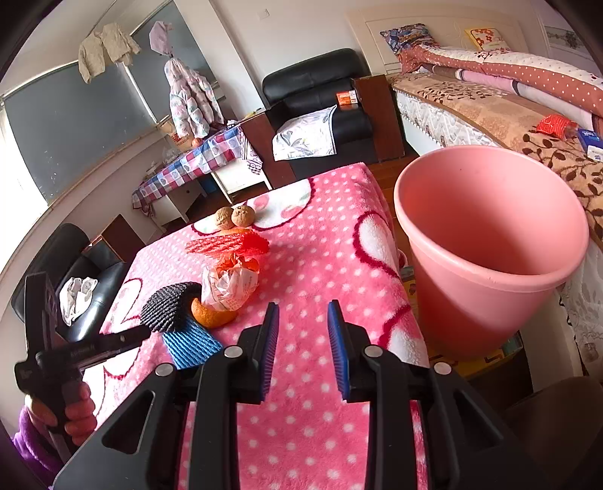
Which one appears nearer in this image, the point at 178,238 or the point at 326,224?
the point at 326,224

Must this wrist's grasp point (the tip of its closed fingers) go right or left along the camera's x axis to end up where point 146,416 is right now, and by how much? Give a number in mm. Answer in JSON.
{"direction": "left", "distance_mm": 50}

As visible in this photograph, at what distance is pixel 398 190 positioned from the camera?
0.691 ft

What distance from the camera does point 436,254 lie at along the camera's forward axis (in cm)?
14.6

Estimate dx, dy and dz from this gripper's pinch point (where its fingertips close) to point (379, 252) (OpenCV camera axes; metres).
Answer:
(0.067, -0.033, 0.071)

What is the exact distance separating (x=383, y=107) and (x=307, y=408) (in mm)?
1376

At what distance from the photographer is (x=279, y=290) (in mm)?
231

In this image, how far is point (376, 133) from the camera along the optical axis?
1.194 m

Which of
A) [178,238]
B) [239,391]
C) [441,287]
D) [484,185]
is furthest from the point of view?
[178,238]

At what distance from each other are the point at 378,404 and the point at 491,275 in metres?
0.120

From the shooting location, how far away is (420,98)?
684 millimetres

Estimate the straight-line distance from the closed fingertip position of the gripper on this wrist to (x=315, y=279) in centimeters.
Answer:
9.4

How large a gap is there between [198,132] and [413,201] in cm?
178.5

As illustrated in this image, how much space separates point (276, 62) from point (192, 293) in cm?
203.1

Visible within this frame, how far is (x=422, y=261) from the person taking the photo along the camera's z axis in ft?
0.618

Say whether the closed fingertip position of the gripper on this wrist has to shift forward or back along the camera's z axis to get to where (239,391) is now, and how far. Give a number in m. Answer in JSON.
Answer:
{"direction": "back", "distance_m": 0.066}

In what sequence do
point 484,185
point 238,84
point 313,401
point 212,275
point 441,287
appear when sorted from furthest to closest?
point 238,84 → point 484,185 → point 212,275 → point 441,287 → point 313,401

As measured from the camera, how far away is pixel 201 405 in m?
0.050

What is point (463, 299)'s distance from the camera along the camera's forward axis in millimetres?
156

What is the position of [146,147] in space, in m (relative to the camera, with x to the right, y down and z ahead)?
(-1.603, -1.039, 1.825)

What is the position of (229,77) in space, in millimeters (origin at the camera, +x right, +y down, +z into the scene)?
(-622, -1453, 1516)

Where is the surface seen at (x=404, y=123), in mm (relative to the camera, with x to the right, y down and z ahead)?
(582, -710, 1092)

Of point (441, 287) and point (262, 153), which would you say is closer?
point (441, 287)

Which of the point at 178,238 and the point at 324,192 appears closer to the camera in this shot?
the point at 324,192

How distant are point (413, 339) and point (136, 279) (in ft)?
1.594

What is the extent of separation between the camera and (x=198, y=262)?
1.082 ft

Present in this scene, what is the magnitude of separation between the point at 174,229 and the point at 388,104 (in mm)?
1993
